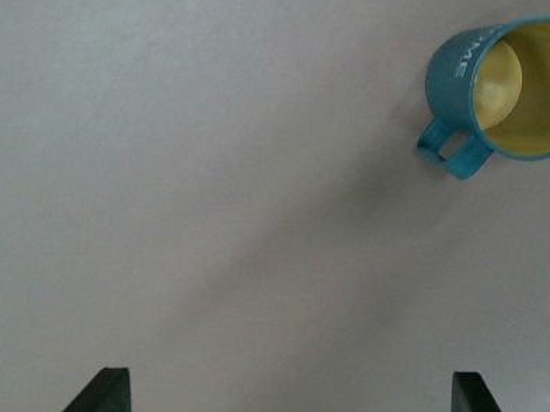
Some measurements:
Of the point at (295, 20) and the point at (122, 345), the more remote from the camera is the point at (122, 345).
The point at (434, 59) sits 37.2 cm from the camera.
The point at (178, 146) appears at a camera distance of 38.9 cm.
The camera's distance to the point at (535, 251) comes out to 42.2 cm.
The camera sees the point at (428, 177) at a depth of 40.2 cm.
